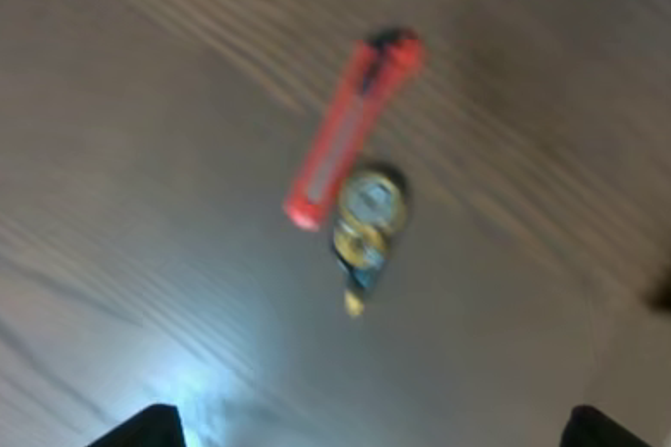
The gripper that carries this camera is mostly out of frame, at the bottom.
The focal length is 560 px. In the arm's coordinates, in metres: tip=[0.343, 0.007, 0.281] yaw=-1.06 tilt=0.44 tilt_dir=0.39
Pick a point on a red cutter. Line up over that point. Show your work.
Red cutter: at (387, 57)
Spot straight below the gripper: (341, 282)
Gap right in the picture ≈ 0.031 m
Gap up in the picture ≈ 0.153 m
Picture right, in the arm's axes = (cos(yaw), sin(yaw)) = (cos(-1.06), sin(-1.06)) = (0.489, -0.872)
Picture up, in the arm's axes = (-sin(yaw), cos(yaw)) = (0.872, 0.489)
Move = gap right × picture right + gap up × picture up = 0.031 × (0.489, -0.872) + 0.153 × (0.872, 0.489) = (0.149, 0.048) m
Goal = tip + move = (0.343, 0.007) + (0.149, 0.048) = (0.492, 0.055) m
Length of the move = √(0.149² + 0.048²) = 0.157 m
Lined up already (within 0.02 m)? 0.157 ≥ 0.02, so no
